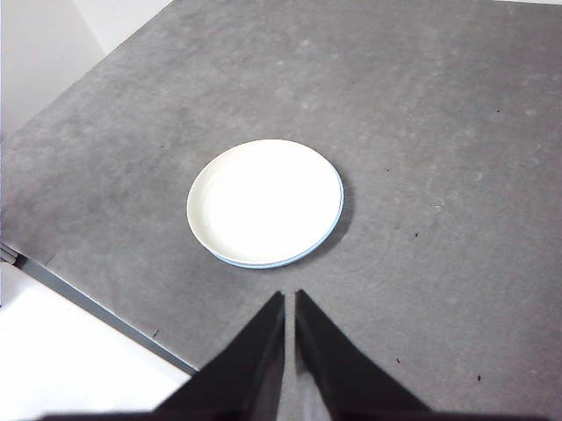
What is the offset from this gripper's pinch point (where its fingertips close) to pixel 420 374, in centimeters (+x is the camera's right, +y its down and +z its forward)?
(12.7, 13.1, 26.3)

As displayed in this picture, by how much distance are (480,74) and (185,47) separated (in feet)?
1.851

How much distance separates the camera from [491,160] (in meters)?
0.515

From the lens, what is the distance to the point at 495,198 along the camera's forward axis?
0.482 meters

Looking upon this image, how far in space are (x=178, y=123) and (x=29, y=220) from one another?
0.277 meters

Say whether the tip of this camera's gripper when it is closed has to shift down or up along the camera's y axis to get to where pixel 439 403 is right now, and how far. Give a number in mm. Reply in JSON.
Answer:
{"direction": "down", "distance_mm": 151}

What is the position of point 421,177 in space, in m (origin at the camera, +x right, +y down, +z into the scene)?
(0.174, -0.042, 0.521)

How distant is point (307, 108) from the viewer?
644 millimetres

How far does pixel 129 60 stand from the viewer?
836 millimetres

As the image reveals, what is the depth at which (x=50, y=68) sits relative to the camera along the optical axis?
4.471 feet

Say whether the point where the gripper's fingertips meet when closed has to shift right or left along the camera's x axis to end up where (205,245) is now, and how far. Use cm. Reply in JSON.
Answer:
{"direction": "left", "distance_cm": 10.2}

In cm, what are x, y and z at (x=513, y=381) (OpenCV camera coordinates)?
(20.8, 16.0, 36.7)

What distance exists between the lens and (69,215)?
23.77 inches

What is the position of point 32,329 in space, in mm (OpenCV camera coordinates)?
(-321, 151, 498)

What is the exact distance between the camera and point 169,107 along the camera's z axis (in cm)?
71.5

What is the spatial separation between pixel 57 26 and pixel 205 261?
1256 mm

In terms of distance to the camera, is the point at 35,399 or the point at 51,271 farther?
the point at 51,271

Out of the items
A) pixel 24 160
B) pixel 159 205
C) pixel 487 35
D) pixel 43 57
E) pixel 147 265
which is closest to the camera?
pixel 147 265

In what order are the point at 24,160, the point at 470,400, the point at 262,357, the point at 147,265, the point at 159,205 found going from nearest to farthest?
the point at 262,357
the point at 470,400
the point at 147,265
the point at 159,205
the point at 24,160

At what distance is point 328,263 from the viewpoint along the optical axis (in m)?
0.474

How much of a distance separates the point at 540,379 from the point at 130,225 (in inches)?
20.47

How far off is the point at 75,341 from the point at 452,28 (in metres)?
0.748

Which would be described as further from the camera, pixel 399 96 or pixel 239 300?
pixel 399 96

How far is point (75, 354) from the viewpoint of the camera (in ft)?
1.533

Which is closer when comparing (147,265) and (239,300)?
(239,300)

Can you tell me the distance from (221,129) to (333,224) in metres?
0.282

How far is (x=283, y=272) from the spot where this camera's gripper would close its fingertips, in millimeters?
360
